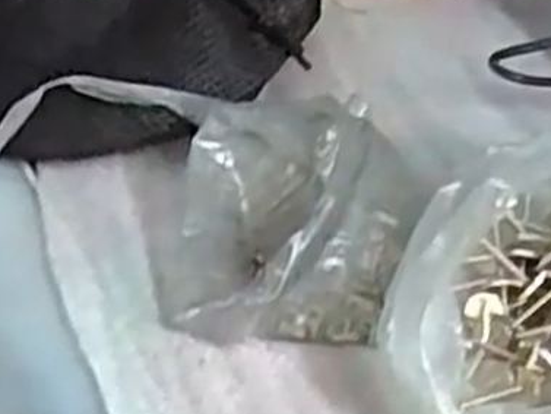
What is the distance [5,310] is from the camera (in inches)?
17.16

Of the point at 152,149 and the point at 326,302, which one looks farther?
the point at 152,149

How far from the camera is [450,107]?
1.845 feet

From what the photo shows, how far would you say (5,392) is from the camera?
0.406 metres

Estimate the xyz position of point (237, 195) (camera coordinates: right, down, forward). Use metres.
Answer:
(-0.016, -0.005, 0.488)

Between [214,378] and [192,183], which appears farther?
[192,183]

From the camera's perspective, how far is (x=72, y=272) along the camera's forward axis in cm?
45.0

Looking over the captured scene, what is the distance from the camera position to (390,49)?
0.578m

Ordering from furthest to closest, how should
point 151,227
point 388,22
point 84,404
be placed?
point 388,22 → point 151,227 → point 84,404

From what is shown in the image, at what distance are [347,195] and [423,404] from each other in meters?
0.093

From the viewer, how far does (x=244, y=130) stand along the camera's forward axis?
1.593 feet

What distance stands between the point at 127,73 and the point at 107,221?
0.066 meters

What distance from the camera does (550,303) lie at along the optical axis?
1.391ft

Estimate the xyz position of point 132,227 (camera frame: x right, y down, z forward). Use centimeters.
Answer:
(-6.0, 0.9, 48.0)

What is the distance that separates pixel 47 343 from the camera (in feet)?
1.390

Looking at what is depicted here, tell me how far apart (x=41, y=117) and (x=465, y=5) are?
25.2 centimetres

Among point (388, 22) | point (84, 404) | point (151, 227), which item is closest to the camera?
point (84, 404)

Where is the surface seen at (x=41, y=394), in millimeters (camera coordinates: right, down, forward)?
(-82, 66, 405)

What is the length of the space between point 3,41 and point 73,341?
0.158 m

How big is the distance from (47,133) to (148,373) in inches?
5.33

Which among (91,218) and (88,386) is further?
(91,218)

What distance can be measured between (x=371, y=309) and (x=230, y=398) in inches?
2.52

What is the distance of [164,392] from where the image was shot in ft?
1.346
